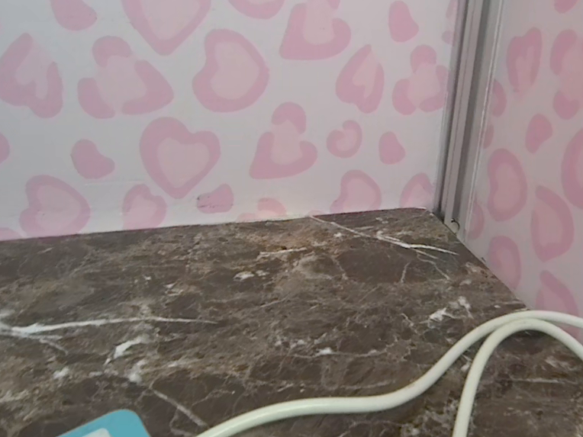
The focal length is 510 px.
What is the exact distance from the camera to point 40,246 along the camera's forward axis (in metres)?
0.468

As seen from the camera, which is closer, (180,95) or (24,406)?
(24,406)

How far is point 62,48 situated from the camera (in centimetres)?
46.9

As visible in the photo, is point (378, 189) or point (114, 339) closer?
point (114, 339)

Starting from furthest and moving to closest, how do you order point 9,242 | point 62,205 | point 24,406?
point 62,205, point 9,242, point 24,406

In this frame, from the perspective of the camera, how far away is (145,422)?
296 millimetres

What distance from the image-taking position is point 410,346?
0.348 metres

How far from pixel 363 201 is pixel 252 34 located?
0.206 meters

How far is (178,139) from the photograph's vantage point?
1.691 feet

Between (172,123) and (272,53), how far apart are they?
11.5 centimetres

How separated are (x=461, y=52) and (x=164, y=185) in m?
0.328

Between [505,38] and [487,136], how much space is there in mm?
98

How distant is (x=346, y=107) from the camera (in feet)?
1.755

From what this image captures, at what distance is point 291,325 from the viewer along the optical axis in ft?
1.218

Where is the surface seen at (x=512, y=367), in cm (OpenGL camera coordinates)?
(14.8, -9.3, -32.5)

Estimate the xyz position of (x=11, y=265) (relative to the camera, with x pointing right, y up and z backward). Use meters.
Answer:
(-0.219, -0.034, -0.441)

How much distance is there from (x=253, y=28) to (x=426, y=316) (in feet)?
0.968

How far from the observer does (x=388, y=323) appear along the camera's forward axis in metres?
0.370

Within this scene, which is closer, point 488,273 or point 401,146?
point 488,273

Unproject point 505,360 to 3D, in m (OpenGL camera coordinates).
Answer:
(0.147, -0.090, -0.334)

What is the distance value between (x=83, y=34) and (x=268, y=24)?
161 mm

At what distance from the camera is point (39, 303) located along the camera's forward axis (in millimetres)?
396

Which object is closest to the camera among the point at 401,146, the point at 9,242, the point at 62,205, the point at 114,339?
the point at 114,339
